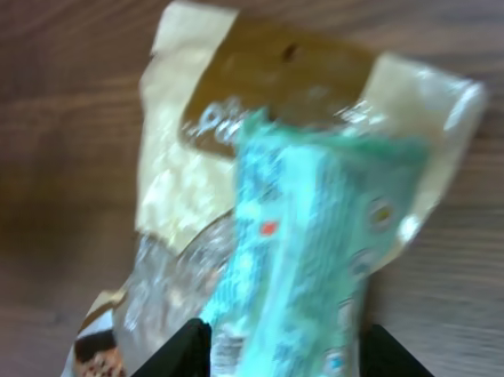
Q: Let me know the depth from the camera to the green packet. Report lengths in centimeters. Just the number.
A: 12.7
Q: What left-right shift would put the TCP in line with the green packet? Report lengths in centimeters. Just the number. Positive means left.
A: -1.1
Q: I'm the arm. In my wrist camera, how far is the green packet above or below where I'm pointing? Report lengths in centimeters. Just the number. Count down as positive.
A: -2.5
